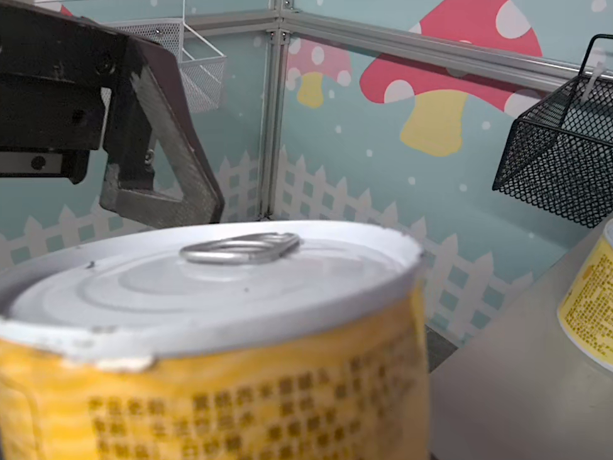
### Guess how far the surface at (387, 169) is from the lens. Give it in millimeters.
About 824 millimetres

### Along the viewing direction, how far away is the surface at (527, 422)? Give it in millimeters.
About 239 millimetres

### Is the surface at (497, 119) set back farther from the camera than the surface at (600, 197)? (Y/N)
Y

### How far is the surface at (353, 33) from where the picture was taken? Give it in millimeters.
About 763 millimetres

